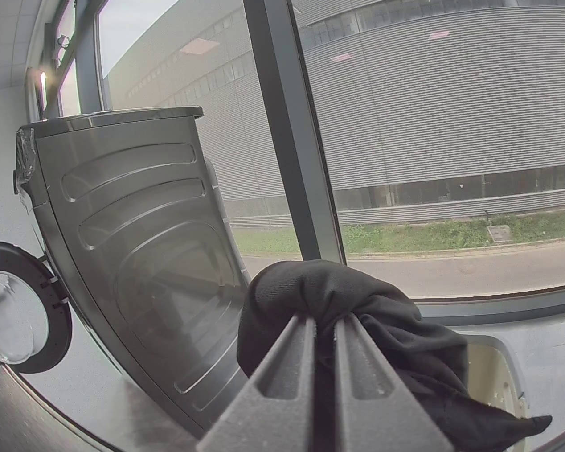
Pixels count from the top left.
The z-distance from the camera to the spot at <505, 225> is 0.490 metres.
distance from the spot at <419, 182> to the spot at <497, 44> is roughly 0.441 metres
Along the camera's viewing axis, the spot at <419, 182> is 0.576 metres out.
Along the camera's viewing axis, the spot at <185, 123> is 0.501 metres out.
The spot at <197, 64> is farther from the camera than the spot at <181, 271> by 0.253 metres.
Judging by eye, the spot at <497, 44> is 0.307 metres from the camera.
The range from the camera to the spot at <177, 137> is 0.487 metres.
Straight-line distance, the spot at <197, 64> to the spot at <177, 137>: 0.505 metres.
